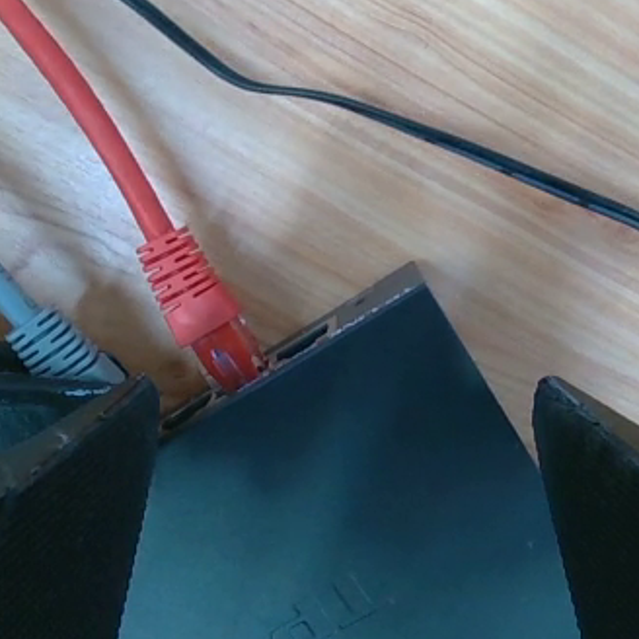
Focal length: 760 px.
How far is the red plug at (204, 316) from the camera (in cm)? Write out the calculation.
Real size ≈ 3.3 cm
Opposite edges: (164, 236), (239, 386)
Size in pixels = sqrt((239 - 164)^2 + (386 - 236)^2) = 168 px
Depth = focal length * real size / size in pixels = 760 * 3.3 / 168 = 14.9 cm
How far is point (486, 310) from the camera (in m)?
0.169
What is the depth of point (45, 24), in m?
0.157
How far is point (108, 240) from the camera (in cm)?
16.6
